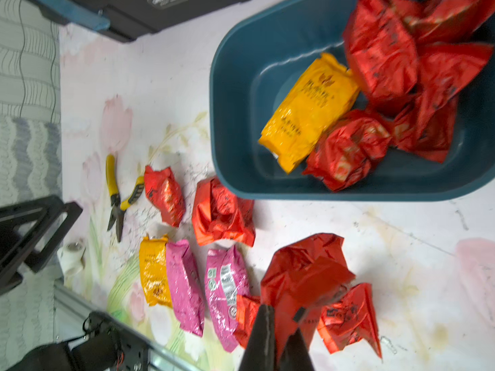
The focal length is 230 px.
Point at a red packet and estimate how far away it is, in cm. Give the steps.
Location: (222, 213)
Edge pixels: (193, 210), (252, 211)
Apparent size = √((252 − 193)² + (211 − 210)²) = 59 px
True size ≈ 7.9 cm
Distance from the camera = focal length × true size ÷ apparent size = 230 × 7.9 ÷ 59 = 30.8 cm
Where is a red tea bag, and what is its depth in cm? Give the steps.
Location: (348, 151)
Edge pixels: (328, 132), (369, 170)
Apparent size = √((369 − 328)² + (170 − 132)²) = 56 px
True size ≈ 4.9 cm
Distance from the camera = focal length × true size ÷ apparent size = 230 × 4.9 ÷ 56 = 20.1 cm
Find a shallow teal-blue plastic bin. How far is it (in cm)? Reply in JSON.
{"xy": [272, 46], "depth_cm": 25.1}
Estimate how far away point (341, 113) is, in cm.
22.0
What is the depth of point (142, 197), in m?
0.417
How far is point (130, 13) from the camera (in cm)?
32.7
